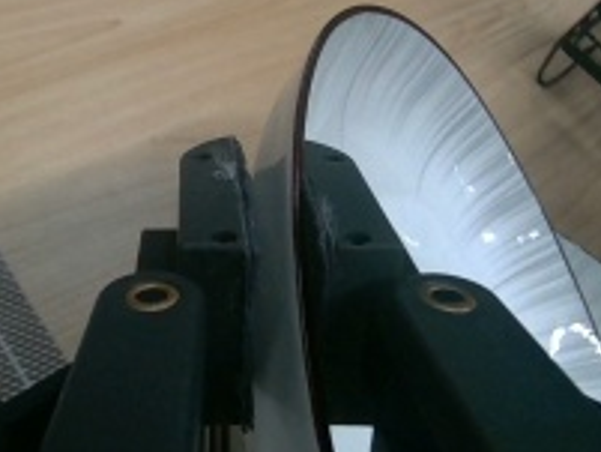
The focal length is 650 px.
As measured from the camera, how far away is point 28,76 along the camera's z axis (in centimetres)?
21.7

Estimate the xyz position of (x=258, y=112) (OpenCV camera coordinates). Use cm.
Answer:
(-1.7, -4.6, 26.3)

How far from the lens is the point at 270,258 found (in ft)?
0.296

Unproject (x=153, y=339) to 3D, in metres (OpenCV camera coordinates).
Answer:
(-0.015, 0.012, 0.066)

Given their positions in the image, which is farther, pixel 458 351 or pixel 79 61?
pixel 79 61

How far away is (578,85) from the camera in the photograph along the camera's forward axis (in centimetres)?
39.8

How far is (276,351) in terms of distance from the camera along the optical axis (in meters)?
0.084

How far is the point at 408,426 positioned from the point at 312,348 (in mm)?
14

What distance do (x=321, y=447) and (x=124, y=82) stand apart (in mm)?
193

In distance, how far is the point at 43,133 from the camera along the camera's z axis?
8.19 inches

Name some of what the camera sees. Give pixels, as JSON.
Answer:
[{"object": "plate", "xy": [420, 136]}]

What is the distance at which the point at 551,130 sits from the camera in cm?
35.6

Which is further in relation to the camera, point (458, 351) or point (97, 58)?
point (97, 58)

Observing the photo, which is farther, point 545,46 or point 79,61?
point 545,46

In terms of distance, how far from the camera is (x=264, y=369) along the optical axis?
0.280ft

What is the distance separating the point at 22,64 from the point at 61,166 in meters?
0.046

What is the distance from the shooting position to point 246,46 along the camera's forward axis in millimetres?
282

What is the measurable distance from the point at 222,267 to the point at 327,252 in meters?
0.013
